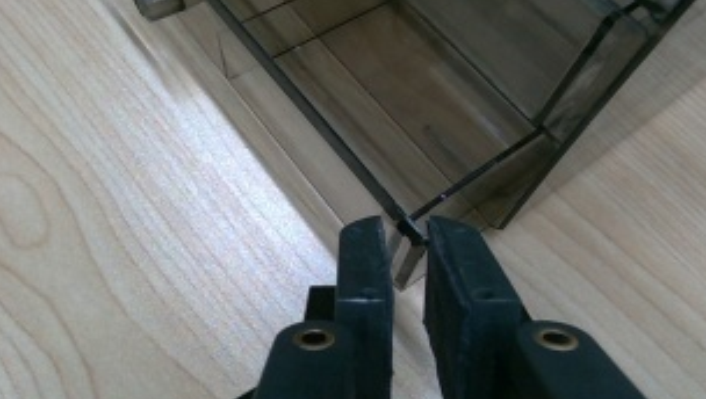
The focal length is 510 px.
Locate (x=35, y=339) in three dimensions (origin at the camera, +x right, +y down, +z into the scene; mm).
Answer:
(-73, 32, 116)

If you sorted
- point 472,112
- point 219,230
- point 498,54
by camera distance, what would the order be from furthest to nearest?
1. point 472,112
2. point 219,230
3. point 498,54

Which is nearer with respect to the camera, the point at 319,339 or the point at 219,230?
the point at 319,339

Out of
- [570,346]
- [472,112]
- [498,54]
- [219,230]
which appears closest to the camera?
[570,346]

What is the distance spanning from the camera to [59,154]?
138 millimetres

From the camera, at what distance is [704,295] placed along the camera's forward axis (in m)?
0.133

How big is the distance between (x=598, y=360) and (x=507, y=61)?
0.063m

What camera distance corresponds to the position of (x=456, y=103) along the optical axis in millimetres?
155

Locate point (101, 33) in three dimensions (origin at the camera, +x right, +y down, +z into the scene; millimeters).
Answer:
(-77, -51, 159)

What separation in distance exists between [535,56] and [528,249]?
5.8 cm

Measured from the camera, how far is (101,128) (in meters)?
0.143

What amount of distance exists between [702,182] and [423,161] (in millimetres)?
86

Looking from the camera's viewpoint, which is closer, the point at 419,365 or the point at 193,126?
the point at 419,365

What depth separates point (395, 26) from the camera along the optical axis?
0.549ft

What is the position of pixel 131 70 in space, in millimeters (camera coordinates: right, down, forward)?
(-66, -38, 153)

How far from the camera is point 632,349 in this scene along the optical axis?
0.409ft

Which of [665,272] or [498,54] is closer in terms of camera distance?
[498,54]

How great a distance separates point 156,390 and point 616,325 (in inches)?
4.48

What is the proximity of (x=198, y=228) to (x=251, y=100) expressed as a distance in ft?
0.138

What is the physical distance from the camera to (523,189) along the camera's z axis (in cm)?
9.9

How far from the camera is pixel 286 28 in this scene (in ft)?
0.538

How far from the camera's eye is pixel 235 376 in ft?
0.377

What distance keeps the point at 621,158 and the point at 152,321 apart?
139 mm
